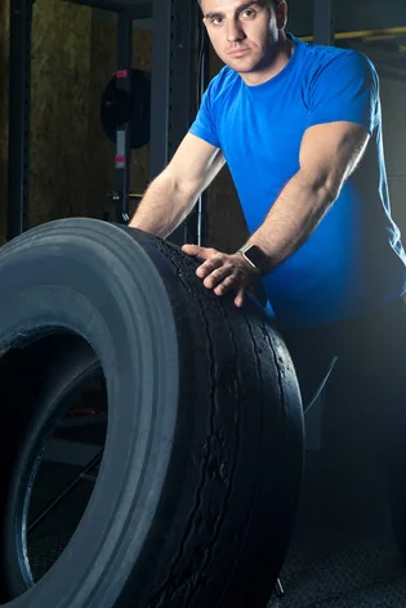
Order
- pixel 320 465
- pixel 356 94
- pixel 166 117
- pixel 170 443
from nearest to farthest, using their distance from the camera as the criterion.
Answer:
pixel 170 443 → pixel 356 94 → pixel 166 117 → pixel 320 465

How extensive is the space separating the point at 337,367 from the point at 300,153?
475mm

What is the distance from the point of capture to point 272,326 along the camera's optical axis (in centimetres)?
148

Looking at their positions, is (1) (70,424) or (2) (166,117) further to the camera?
(1) (70,424)

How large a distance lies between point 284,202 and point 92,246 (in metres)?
0.30

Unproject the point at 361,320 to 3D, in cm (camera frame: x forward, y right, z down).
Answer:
(179, 29, 3)

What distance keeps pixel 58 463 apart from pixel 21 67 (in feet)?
4.99

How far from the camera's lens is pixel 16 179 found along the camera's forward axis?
12.4ft

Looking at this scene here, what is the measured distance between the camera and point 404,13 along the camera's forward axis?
8.43 meters

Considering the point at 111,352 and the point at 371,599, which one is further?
the point at 371,599

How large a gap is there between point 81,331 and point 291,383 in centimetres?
32

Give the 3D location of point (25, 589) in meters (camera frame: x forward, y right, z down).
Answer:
(1.80, -0.32, 0.52)

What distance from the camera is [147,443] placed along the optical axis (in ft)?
4.14

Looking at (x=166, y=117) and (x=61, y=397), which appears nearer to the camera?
(x=61, y=397)

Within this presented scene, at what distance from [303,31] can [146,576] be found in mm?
7161

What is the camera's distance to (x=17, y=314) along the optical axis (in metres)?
1.58

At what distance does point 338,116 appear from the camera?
162 cm

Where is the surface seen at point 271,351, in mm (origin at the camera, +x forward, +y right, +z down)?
(1413, 98, 67)

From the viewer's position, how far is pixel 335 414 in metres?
1.94

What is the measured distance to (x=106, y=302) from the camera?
1410 millimetres

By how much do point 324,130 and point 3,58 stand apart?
10.8ft

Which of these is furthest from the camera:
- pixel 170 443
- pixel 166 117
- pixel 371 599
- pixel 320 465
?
pixel 320 465

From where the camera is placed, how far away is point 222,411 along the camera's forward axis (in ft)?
4.22
